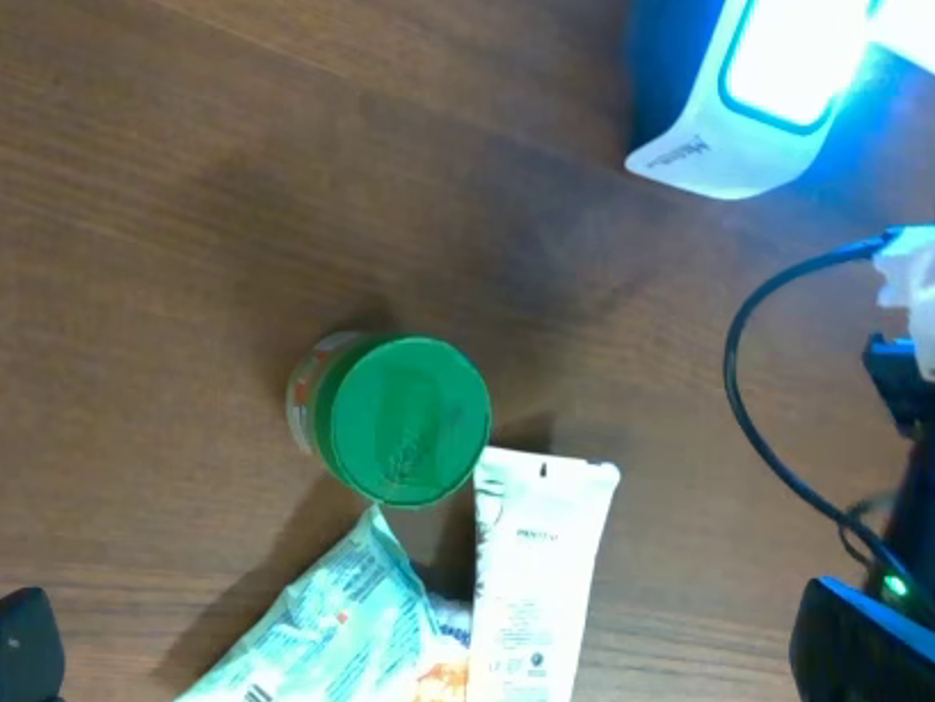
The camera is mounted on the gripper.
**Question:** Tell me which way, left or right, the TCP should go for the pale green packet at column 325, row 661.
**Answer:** left

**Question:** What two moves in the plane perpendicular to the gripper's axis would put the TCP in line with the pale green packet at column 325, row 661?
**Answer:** 4.7 centimeters to the left, 19.4 centimeters down

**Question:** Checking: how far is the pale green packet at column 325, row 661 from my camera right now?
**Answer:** 33.2 centimeters

